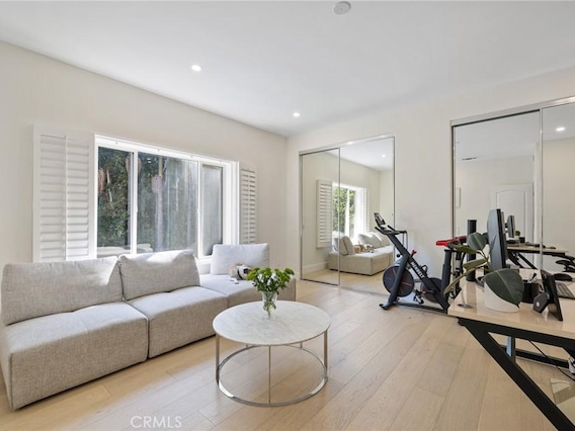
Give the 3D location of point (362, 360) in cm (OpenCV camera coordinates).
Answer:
(64, 123, 232)

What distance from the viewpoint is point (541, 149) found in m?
2.97

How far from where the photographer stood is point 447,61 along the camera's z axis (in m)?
2.72

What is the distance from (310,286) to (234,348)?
2.36m

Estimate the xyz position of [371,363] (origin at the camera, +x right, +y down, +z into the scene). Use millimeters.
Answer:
(693, 1225, 2274)

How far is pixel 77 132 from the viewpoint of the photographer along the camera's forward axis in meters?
2.82

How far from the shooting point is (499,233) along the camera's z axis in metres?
1.40

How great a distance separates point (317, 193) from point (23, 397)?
169 inches

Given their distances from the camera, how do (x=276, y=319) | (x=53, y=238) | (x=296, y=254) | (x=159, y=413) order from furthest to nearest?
(x=296, y=254)
(x=53, y=238)
(x=276, y=319)
(x=159, y=413)

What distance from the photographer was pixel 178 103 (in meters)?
3.72

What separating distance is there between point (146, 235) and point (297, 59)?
8.86 ft

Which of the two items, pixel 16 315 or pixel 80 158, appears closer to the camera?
pixel 16 315

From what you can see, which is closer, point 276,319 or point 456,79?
point 276,319

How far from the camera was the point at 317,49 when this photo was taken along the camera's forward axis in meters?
2.55

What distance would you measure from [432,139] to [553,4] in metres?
1.77

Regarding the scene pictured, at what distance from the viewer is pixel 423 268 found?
12.0ft

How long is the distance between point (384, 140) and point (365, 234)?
4.91ft

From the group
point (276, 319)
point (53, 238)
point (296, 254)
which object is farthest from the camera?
point (296, 254)

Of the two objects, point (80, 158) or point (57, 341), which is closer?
point (57, 341)

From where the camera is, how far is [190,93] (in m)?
3.46

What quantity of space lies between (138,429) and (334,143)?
4265mm

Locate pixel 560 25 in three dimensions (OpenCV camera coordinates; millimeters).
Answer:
(2217, -1541, 2197)

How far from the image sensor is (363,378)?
206 centimetres
